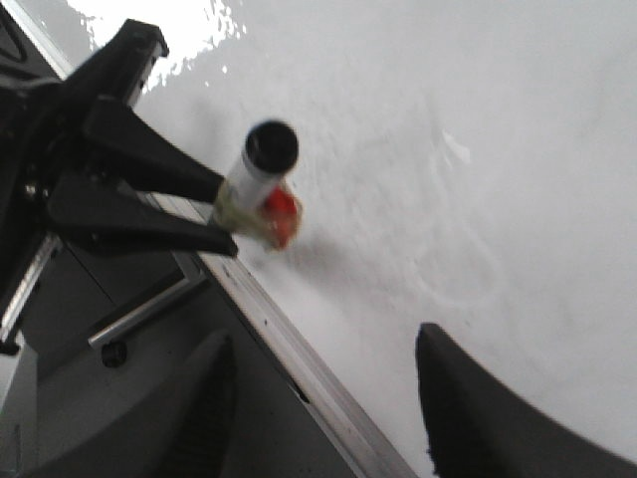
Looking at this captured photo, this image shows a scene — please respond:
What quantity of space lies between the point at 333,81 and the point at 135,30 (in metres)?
0.100

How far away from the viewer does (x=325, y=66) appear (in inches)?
10.35

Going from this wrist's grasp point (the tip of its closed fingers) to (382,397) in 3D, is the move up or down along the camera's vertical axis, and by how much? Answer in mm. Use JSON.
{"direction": "down", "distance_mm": 48}

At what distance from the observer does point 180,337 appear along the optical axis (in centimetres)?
132.1

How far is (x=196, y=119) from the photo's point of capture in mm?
350

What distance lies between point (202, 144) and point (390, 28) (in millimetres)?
163

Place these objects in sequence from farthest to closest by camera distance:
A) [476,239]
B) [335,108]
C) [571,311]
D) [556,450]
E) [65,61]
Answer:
1. [65,61]
2. [335,108]
3. [476,239]
4. [571,311]
5. [556,450]

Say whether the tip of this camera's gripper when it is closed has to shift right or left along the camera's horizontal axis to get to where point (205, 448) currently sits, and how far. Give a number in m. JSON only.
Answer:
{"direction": "left", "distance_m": 0.022}

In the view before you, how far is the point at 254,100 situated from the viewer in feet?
1.000

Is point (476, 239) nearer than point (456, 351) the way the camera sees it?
No

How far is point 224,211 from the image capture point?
7.14 inches

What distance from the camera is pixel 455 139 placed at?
8.24 inches

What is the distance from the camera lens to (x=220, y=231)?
0.191 metres

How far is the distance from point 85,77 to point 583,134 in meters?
0.201

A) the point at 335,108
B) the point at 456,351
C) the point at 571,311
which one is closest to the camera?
the point at 456,351

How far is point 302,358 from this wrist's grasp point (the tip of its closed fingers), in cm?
14.8

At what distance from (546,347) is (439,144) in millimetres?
93

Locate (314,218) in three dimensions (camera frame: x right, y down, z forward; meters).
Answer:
(-0.005, -0.006, 0.265)

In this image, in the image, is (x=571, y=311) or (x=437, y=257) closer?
(x=571, y=311)

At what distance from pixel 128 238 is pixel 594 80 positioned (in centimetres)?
18.2

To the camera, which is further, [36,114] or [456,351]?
[36,114]

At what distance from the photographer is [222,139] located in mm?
326

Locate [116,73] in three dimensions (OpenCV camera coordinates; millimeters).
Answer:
(-91, -69, 217)

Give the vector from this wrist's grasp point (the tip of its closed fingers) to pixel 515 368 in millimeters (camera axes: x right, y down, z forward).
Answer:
(74, 23, 74)

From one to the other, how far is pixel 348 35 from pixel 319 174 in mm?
73

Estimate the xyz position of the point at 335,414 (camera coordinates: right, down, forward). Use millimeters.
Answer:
(7, 92, 241)

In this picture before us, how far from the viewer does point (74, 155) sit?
0.198 meters
